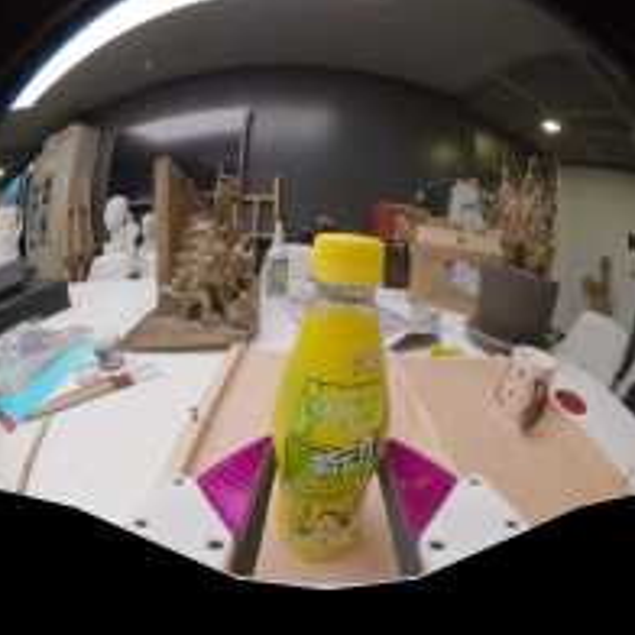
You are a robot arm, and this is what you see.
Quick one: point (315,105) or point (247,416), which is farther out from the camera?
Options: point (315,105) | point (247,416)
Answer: point (315,105)
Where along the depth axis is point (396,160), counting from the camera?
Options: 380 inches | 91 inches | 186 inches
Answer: 91 inches
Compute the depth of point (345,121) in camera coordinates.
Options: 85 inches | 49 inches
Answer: 85 inches
